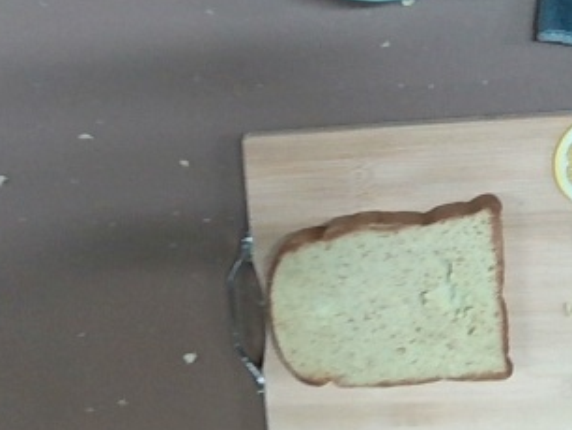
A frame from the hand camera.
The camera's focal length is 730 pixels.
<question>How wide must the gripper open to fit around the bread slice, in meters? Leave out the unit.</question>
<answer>0.137</answer>
